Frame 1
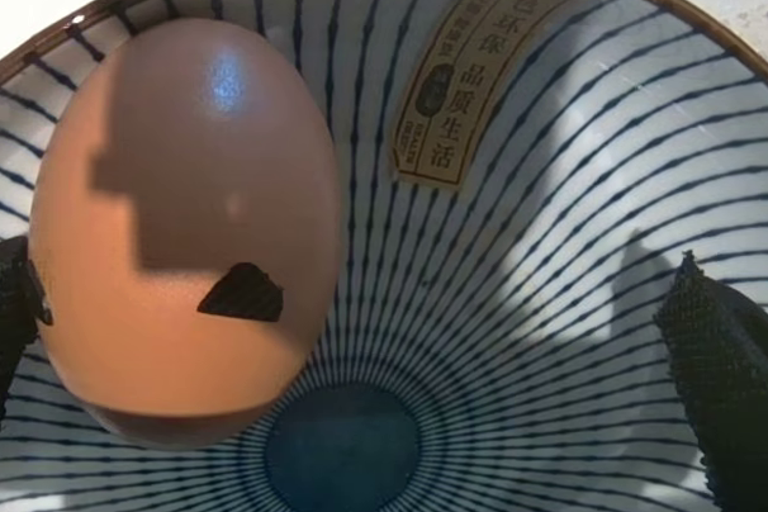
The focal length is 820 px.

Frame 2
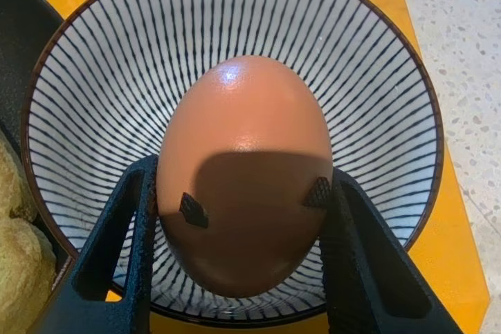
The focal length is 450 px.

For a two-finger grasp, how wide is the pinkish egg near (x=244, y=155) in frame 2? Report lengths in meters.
0.036 metres
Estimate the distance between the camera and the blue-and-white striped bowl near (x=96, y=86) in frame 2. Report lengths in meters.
Close to 0.149 metres.
